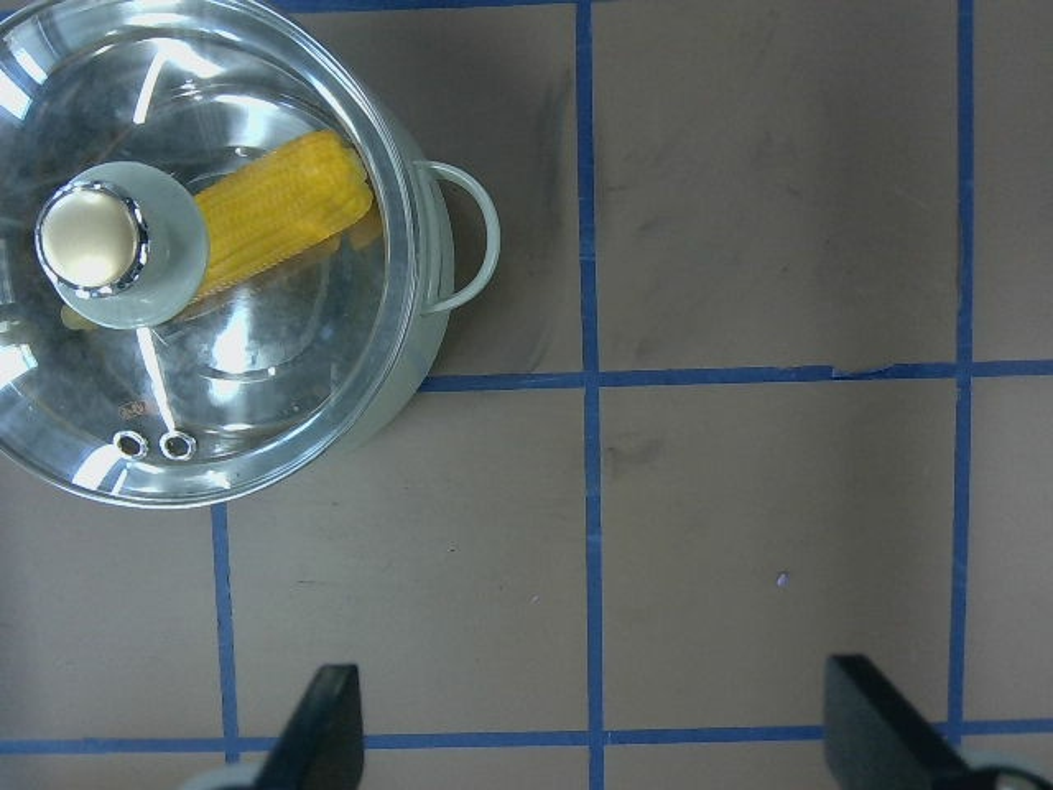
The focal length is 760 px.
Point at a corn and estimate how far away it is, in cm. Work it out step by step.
Location: (305, 193)
Opposite edges: (245, 167), (291, 256)
Size in pixels = sqrt((291 - 245)**2 + (256 - 167)**2) = 100 px
Real size ~ 5.0 cm
Distance = focal length * real size / size in pixels = 760 * 5.0 / 100 = 38.0 cm
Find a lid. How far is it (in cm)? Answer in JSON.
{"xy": [152, 394], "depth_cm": 39.6}
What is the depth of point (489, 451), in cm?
49.2
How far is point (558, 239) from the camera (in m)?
0.480
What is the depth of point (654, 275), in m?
0.482
